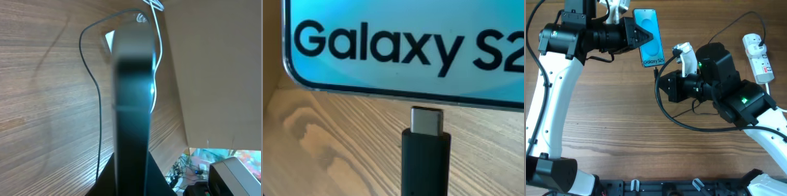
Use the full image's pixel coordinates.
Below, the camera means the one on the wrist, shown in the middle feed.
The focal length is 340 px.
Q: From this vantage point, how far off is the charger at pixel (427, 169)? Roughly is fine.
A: Relative to the camera, the charger at pixel (427, 169) sits at a depth of 9 cm.
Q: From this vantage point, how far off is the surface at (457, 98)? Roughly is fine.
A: Relative to the camera, the surface at (457, 98) sits at a depth of 7 cm.
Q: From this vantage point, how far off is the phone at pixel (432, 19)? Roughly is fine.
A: Relative to the camera, the phone at pixel (432, 19) sits at a depth of 7 cm.
